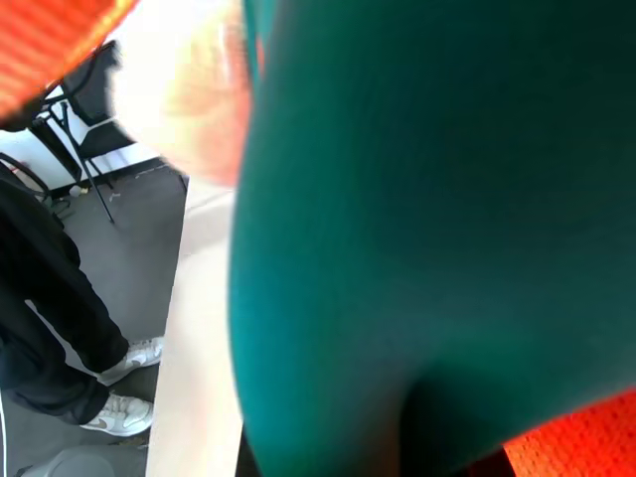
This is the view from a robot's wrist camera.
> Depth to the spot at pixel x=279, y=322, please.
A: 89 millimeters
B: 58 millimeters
B
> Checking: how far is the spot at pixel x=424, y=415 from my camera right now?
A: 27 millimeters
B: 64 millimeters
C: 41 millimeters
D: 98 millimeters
B
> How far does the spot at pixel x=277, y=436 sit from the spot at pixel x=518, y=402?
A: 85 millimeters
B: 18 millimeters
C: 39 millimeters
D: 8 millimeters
C
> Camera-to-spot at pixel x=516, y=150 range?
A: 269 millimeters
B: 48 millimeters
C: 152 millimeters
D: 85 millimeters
B
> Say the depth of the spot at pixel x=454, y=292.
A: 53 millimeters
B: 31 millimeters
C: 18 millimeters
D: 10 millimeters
A
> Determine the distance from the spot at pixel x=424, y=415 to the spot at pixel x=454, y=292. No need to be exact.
24 millimeters
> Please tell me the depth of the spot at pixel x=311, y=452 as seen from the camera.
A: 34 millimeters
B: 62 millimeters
B
